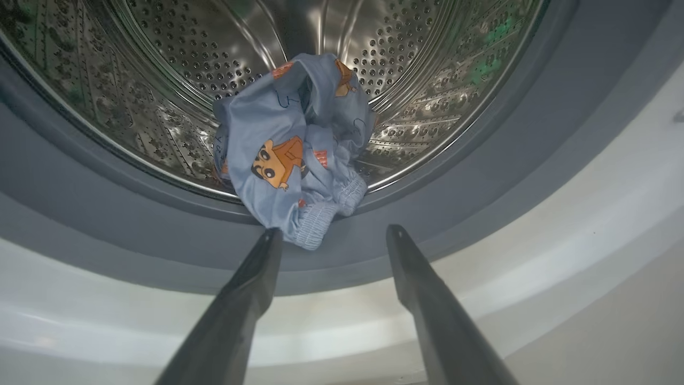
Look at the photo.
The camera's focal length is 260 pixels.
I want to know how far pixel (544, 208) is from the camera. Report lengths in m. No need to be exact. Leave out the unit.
0.15

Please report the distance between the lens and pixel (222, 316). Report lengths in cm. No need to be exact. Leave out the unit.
7

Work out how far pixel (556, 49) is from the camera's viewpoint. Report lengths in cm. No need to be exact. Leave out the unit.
13

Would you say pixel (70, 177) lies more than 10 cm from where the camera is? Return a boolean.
True

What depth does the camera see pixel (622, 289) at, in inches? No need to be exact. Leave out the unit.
7

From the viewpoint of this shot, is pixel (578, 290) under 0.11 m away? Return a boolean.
False

